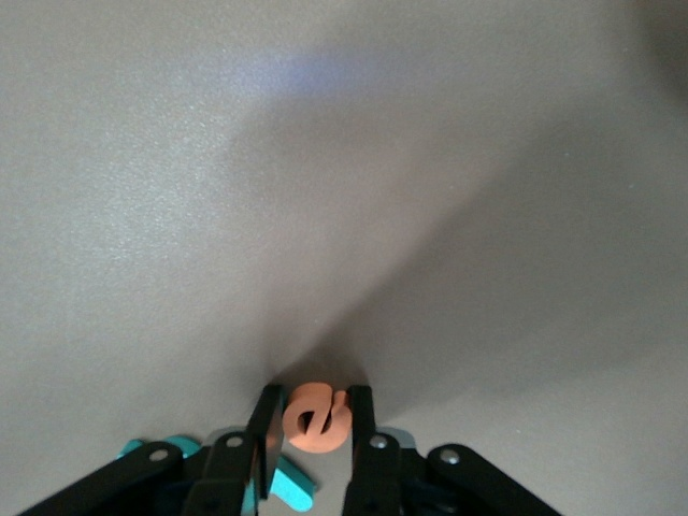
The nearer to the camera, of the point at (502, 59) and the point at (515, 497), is the point at (515, 497).
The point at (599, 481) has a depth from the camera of 16.9 cm.
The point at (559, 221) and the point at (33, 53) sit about 17.3 cm from each other.
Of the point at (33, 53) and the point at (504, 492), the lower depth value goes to the point at (504, 492).
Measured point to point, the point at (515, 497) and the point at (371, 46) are 12.6 cm apart.
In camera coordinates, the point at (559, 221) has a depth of 13.9 cm.
